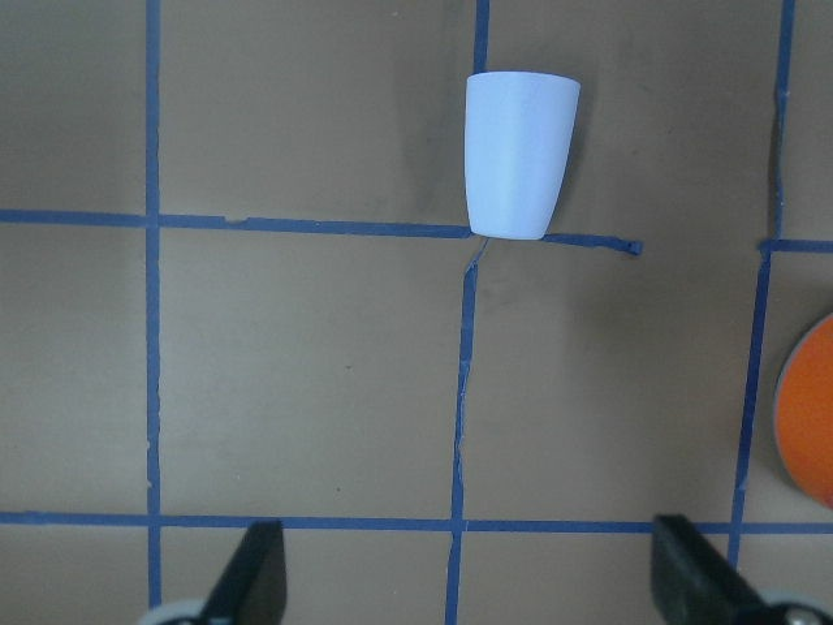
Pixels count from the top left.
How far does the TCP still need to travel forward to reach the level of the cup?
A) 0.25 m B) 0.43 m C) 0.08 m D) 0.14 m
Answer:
A
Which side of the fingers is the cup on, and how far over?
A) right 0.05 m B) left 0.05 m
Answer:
A
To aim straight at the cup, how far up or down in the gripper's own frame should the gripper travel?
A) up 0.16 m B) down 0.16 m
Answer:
A
